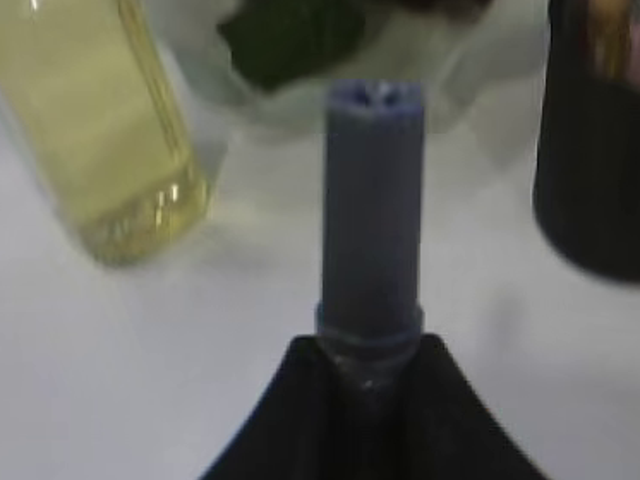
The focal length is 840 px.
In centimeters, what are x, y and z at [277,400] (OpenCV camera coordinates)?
(-0.5, 1.8, 9.8)

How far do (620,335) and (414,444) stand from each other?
0.828ft

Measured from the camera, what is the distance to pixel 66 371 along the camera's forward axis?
1.148 feet

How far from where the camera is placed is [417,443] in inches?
3.66

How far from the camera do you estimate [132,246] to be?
0.368 meters

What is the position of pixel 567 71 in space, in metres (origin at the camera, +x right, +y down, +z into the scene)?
(0.083, -0.057, 0.276)

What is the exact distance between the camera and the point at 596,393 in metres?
0.312

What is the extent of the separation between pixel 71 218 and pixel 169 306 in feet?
0.176

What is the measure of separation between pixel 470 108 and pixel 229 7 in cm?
12.8

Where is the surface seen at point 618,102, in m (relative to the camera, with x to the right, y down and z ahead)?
(0.096, -0.044, 0.263)

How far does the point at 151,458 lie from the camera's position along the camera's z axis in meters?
0.323

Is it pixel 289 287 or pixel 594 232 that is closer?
pixel 594 232

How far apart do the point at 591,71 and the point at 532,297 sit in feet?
0.349

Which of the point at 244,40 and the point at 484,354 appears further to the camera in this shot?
the point at 244,40

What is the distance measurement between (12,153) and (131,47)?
14.5 centimetres

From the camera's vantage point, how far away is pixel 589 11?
275 millimetres

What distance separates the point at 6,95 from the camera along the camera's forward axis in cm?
29.3

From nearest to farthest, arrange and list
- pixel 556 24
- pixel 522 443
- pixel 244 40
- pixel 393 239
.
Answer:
1. pixel 393 239
2. pixel 556 24
3. pixel 522 443
4. pixel 244 40

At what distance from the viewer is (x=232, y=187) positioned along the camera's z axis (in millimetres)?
392

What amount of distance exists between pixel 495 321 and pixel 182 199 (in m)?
0.143

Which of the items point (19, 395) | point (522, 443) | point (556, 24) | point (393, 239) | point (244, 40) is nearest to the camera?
point (393, 239)

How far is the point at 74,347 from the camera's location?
356 millimetres
